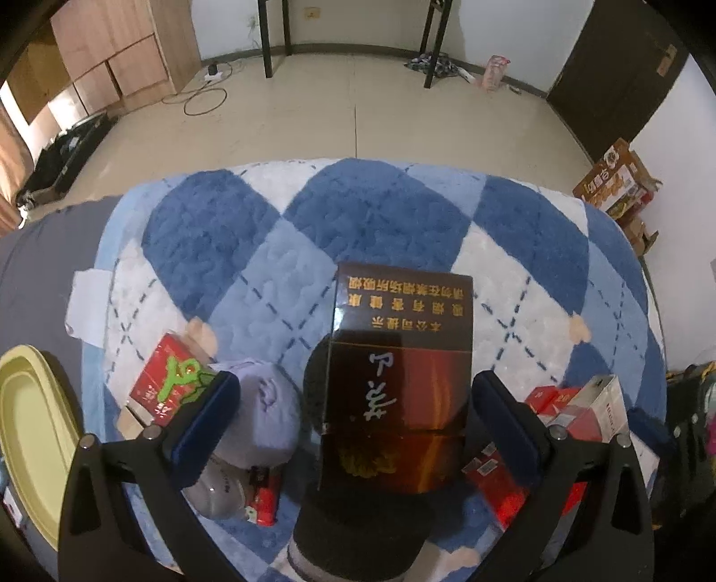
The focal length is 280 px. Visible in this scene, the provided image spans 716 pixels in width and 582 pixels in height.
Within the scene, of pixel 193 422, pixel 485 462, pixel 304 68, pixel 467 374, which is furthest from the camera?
pixel 304 68

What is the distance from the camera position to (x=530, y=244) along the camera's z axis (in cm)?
19.8

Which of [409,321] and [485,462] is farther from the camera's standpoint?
[485,462]

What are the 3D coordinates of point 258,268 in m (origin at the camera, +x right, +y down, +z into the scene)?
(-0.064, -0.016, 0.174)

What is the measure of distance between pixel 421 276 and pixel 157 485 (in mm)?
111

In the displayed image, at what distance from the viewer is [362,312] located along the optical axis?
0.098 meters

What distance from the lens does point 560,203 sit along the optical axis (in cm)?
21.9

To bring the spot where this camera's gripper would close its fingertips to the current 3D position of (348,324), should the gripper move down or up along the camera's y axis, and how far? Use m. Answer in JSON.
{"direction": "up", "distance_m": 0.024}

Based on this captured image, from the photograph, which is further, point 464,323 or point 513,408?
point 464,323

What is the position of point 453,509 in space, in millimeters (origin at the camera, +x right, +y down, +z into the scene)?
(66, 144, 135)

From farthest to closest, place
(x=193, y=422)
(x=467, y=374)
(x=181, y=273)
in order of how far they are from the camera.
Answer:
1. (x=181, y=273)
2. (x=467, y=374)
3. (x=193, y=422)

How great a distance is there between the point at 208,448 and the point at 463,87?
1.614 metres

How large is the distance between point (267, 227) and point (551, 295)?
0.747ft

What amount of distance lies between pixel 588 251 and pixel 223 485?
0.349 m

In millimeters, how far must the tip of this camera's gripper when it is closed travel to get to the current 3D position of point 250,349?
70

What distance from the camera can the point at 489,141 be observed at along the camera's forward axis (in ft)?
2.967

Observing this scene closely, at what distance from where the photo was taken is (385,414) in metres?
0.090

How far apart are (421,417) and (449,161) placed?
935 mm

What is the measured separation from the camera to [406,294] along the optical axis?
101 mm

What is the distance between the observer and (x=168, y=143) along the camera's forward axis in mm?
789

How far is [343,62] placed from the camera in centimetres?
105.0

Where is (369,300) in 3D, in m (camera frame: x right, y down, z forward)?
(0.005, 0.002, 0.100)

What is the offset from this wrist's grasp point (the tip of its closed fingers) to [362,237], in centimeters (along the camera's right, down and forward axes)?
(0.5, -7.3, 5.6)

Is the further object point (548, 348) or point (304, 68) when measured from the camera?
point (304, 68)

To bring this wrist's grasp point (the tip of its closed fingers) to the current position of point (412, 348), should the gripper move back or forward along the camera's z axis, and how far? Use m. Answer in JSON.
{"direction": "back", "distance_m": 0.035}

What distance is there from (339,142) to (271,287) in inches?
31.86

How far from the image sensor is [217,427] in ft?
0.268
